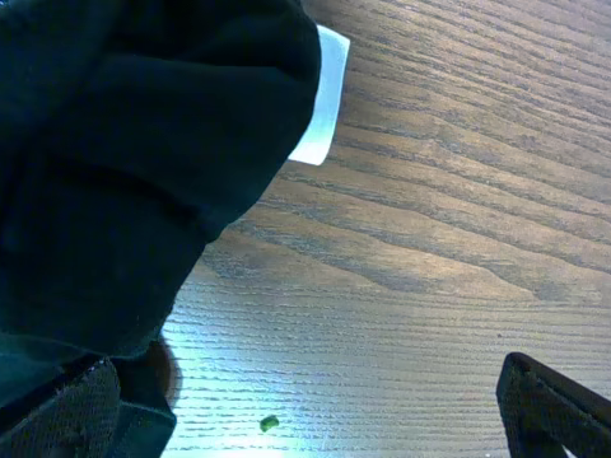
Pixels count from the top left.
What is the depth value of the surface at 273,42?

roughly 12.5 cm

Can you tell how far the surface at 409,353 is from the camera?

roughly 19.6 cm

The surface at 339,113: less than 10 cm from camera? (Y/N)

N

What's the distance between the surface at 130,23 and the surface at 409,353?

roughly 17.3 cm

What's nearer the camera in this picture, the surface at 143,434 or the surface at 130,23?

the surface at 130,23

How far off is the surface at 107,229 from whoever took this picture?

roughly 12.5 cm

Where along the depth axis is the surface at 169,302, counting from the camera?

roughly 13.4 cm

